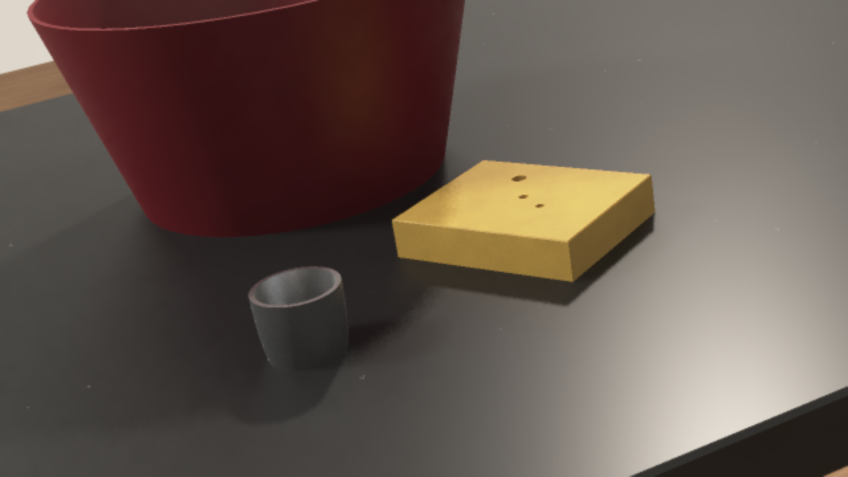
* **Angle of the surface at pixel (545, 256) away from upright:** 0°
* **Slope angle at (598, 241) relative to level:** 90°
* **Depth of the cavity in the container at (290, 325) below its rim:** 0.025 m
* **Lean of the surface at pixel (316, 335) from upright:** 4°
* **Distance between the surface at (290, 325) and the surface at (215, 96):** 0.142 m
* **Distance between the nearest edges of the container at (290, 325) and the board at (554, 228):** 0.067 m
